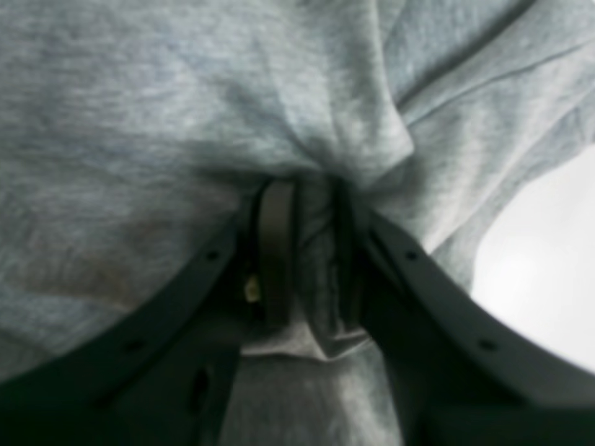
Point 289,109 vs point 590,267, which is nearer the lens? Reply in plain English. In this photo, of point 289,109 and point 590,267, the one closer to the camera is point 289,109.
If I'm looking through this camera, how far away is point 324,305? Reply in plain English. Relative to the camera, point 324,305 sits at a depth of 10.7 cm.
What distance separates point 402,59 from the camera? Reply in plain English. The depth of point 402,59 is 10.0 cm.
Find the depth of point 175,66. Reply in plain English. From the lens, point 175,66 is about 9.3 cm away.
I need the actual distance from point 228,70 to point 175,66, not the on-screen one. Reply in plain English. The actual distance between point 228,70 and point 175,66 is close to 1.4 cm.
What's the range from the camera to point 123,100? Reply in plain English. The camera depth at point 123,100 is 9.5 cm.
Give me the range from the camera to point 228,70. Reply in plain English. The depth of point 228,70 is 9.4 cm.
